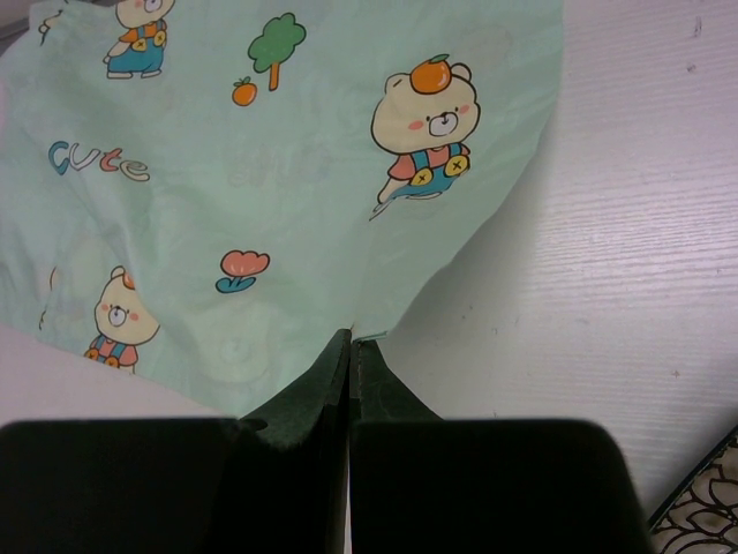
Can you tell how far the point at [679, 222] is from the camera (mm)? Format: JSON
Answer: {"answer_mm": 220}
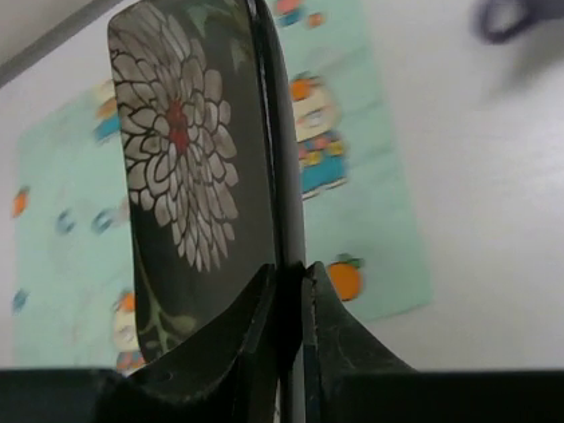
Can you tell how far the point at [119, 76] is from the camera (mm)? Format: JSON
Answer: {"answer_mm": 272}
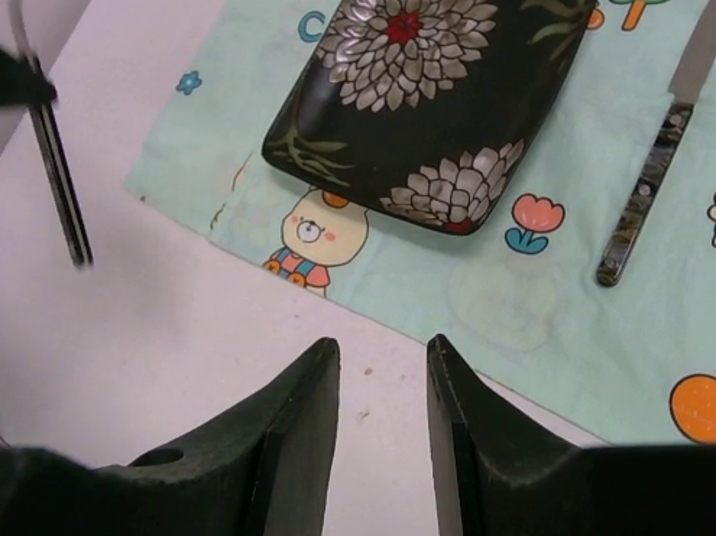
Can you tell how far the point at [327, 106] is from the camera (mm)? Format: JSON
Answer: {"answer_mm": 428}
